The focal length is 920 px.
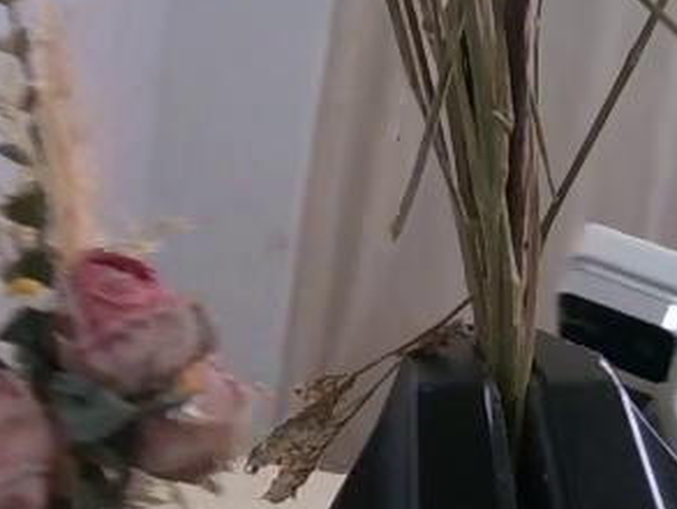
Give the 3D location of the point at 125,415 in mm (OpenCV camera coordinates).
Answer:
(-53, 41, 230)

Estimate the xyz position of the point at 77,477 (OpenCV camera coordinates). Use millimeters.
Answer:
(-66, 57, 232)

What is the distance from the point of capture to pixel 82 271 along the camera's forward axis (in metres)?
0.231

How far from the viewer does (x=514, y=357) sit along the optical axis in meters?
0.084

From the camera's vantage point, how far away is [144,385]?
0.747ft

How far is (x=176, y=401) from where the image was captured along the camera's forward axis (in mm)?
241

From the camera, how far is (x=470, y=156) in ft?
0.265

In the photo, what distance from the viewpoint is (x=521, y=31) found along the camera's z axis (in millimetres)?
80

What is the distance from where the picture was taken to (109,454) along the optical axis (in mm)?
235

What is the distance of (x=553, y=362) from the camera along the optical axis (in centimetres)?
8.0

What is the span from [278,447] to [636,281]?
0.668 feet

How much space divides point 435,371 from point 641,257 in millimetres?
246

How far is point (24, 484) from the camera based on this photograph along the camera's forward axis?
0.725ft

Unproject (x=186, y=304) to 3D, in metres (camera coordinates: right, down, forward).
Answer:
(-0.038, 0.013, 0.231)
